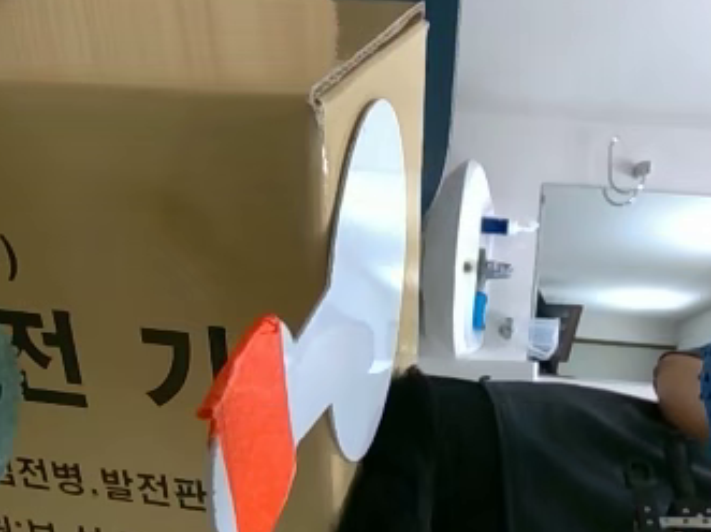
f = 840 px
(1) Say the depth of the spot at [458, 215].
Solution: 2.28 m.
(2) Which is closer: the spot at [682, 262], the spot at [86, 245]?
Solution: The spot at [86, 245].
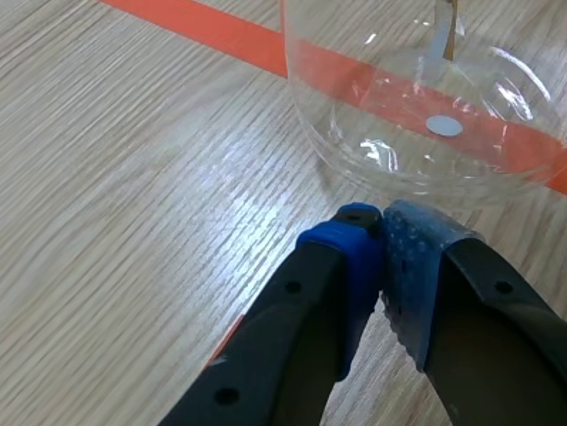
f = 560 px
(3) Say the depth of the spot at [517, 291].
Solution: 0.10 m.
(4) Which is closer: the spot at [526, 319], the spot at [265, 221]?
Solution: The spot at [526, 319].
